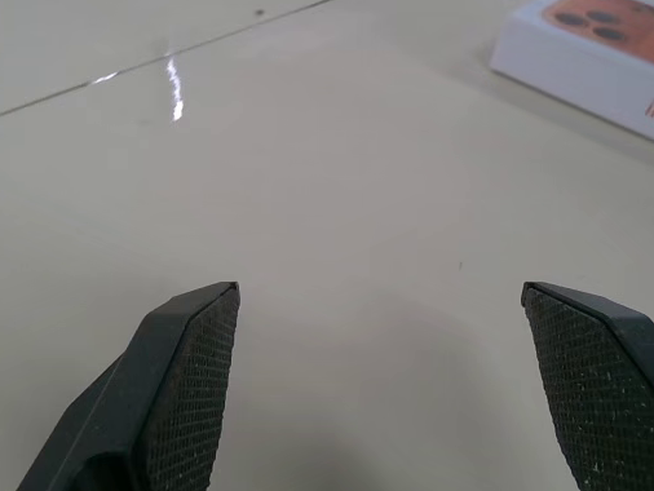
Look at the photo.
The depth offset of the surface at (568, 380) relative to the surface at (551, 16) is -15.7 centimetres.
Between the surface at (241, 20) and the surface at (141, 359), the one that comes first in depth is the surface at (141, 359).
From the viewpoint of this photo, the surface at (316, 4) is 29.2 centimetres away.
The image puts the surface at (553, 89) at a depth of 23.8 centimetres.
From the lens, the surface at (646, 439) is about 6.3 centimetres away.
